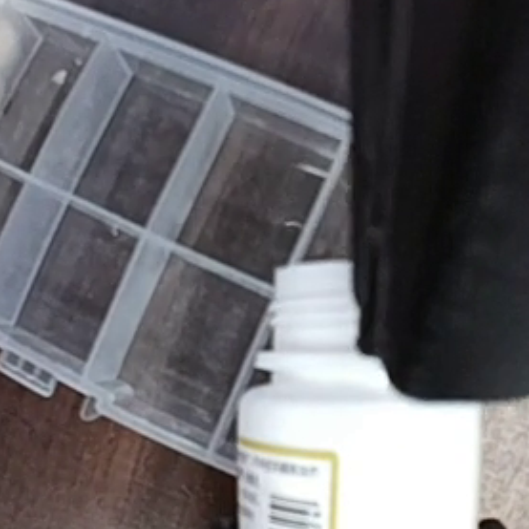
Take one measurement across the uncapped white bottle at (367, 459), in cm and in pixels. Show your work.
Real size ≈ 3.0 cm
Opposite edges: (237, 459), (480, 459)
Size in pixels = 480 - 237 = 243 px
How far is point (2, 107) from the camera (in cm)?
12.6
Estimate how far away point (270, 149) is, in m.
0.129
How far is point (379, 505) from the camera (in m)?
0.068
